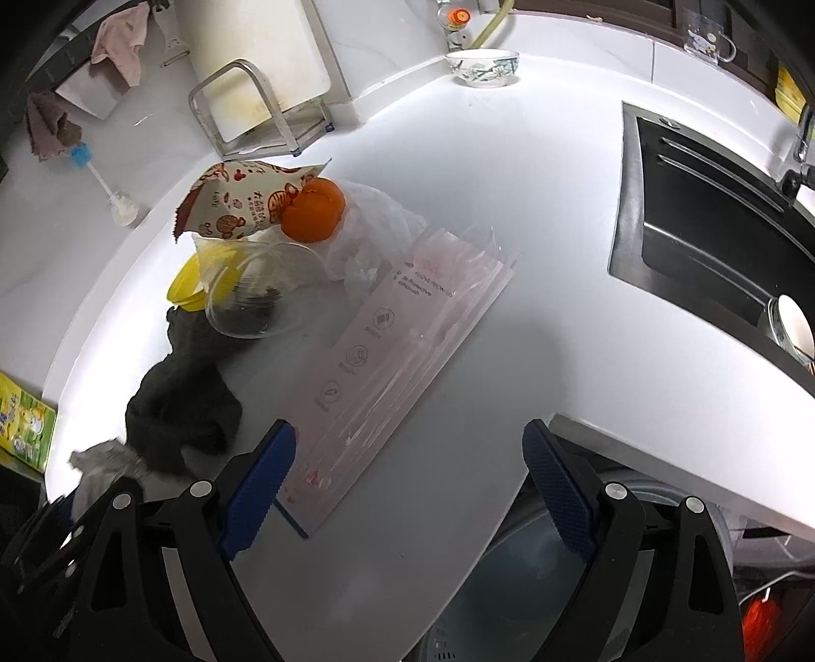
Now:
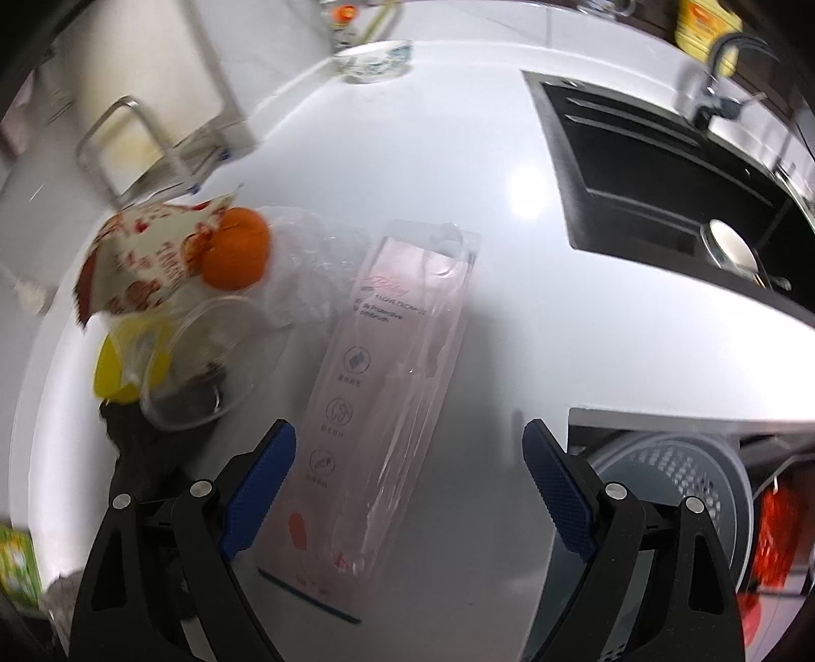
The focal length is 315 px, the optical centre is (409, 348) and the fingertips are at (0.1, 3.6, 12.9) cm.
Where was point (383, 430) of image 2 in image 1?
[385, 376]
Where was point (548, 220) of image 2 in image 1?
[597, 243]
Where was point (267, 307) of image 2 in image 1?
[327, 262]
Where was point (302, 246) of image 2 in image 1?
[367, 220]
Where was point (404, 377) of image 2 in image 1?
[414, 339]
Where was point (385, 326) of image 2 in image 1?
[414, 297]
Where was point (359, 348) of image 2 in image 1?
[388, 310]
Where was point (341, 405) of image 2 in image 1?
[360, 350]
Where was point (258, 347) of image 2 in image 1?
[313, 293]
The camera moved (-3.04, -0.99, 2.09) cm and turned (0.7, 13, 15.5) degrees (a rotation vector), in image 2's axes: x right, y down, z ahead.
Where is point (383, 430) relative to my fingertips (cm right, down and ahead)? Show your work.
Same point in image 1: (385, 376)
Lens distortion: small
With the camera's turn undone = (385, 376) rotated by (-0.7, -13, -15.5) degrees = (321, 397)
Shift in x = 321 - 383 = -62 px
Pixels from centre = 321 - 409 = -88 px
Depth = (focal length * move right - pixels from centre * move ahead) / shift = (315 * (-3.04) - (-88) * 2.09) / (-62) = (-957.6 - (-183.92)) / (-62) = -773.68 / (-62) = 12.5 cm
Right of the camera = (x - centre x) * depth / focal length = (383 - 409) * 12.5 / 315 = -1.0 cm
Down from the camera = (y - centre y) * depth / focal length = (430 - 348) * 12.5 / 315 = 3.3 cm
Offset = (right, down, depth) - fingertips = (-1.0, 3.3, 12.5) - (0.1, 3.6, 12.9) = (-1.1, -0.3, -0.4) cm
Is that point where the fingertips would close? yes
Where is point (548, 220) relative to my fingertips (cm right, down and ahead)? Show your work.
Same point in image 1: (597, 243)
Lens distortion: too large to triangulate
Depth ≈ 17.4 cm
Right of the camera ≈ 8.8 cm
Down from the camera ≈ -8.1 cm
Offset = (right, down, depth) - fingertips = (8.8, -8.1, 17.4) - (0.1, 3.6, 12.9) = (8.7, -11.7, 4.5) cm
Is that point where the fingertips would close? no
